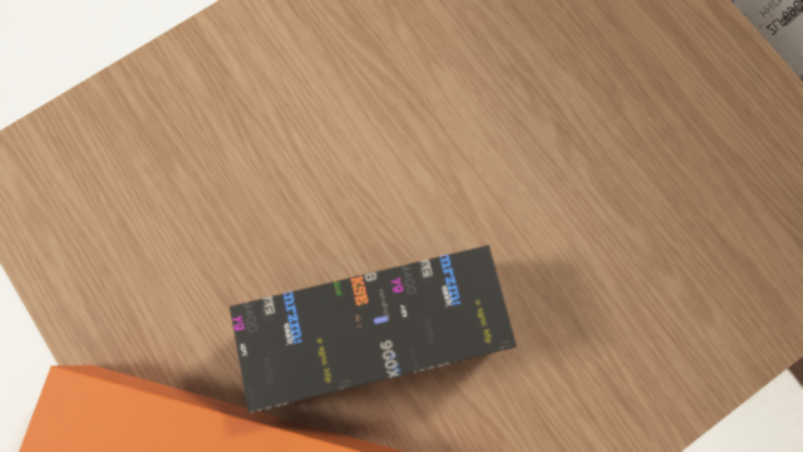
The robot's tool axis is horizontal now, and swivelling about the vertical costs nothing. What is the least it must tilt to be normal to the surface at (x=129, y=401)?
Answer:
Roughly 90 degrees.
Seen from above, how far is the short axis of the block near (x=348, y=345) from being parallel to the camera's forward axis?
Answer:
Roughly 14 degrees.
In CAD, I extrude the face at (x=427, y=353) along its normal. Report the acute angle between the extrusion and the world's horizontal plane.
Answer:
Roughly 90 degrees.
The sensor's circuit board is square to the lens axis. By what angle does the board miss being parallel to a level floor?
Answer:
Roughly 12 degrees.
